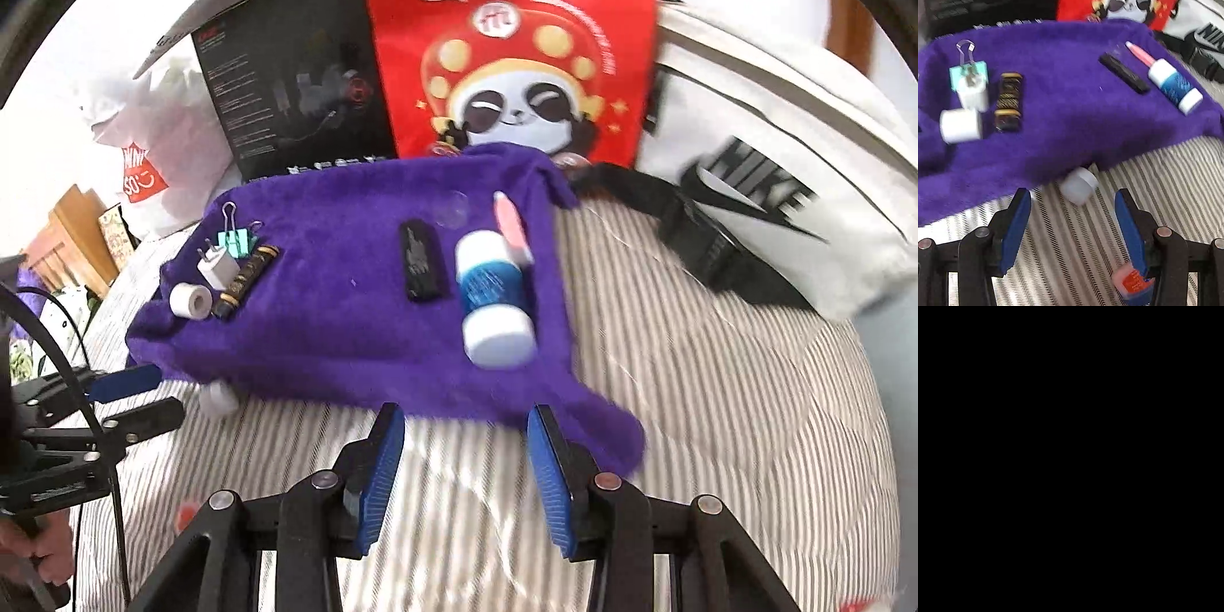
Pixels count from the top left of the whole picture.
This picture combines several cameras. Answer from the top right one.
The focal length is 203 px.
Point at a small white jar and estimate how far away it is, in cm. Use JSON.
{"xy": [1079, 184], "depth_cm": 14.3}
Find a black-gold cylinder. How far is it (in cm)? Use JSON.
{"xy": [1009, 100], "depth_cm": 18.4}
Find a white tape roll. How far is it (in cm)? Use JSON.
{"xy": [961, 125], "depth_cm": 14.4}
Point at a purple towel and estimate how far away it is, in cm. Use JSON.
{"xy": [1062, 123], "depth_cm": 19.3}
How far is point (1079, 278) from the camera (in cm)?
12.2
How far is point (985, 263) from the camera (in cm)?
6.1
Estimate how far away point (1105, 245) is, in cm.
14.0
